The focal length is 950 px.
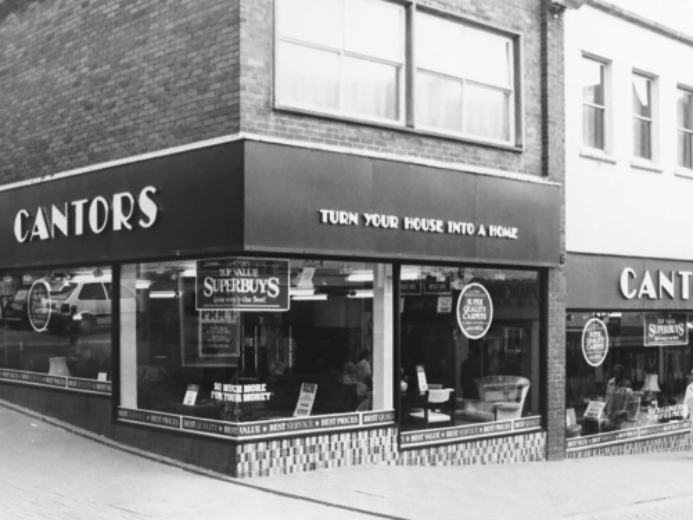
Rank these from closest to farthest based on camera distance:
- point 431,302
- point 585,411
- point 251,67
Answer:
point 251,67 → point 431,302 → point 585,411

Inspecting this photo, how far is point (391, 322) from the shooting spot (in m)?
12.7

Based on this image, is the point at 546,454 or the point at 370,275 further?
the point at 546,454

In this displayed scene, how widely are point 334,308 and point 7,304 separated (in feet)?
19.3

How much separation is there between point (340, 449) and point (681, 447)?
9394mm

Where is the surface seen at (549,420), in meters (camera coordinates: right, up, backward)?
(3.16, -2.50, -14.86)

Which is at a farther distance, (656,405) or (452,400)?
(656,405)

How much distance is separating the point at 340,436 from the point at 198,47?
507 cm

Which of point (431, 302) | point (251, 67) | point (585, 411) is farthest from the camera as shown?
point (585, 411)

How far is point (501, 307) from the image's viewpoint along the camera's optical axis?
47.2ft

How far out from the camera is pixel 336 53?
1213 cm

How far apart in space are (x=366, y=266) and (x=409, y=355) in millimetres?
1488

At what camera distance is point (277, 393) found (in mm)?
11446

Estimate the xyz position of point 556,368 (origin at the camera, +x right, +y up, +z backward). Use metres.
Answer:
(3.31, -1.71, -15.05)

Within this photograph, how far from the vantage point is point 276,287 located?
11399 mm

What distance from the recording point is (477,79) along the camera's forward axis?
14033 millimetres

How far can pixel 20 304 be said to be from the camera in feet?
48.1

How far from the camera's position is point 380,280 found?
41.5ft

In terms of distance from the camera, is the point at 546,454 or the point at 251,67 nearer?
the point at 251,67

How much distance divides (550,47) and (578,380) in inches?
217

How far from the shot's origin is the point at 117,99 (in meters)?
12.7

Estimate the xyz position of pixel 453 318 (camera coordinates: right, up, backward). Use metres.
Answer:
(1.56, -0.84, -13.81)

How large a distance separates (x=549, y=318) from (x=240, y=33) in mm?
6895
